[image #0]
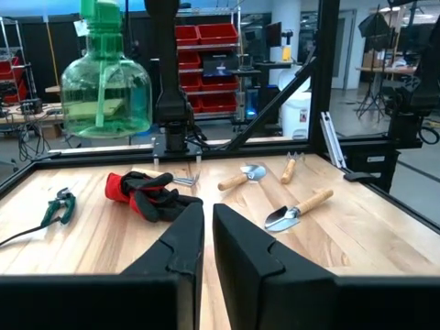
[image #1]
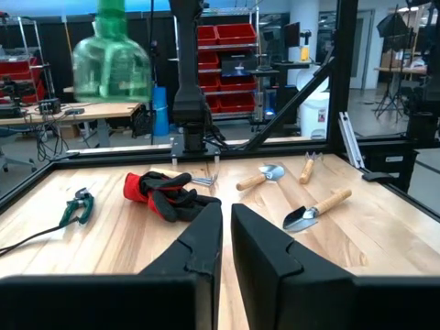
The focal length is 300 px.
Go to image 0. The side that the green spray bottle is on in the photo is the left.
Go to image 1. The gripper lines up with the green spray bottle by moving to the left.
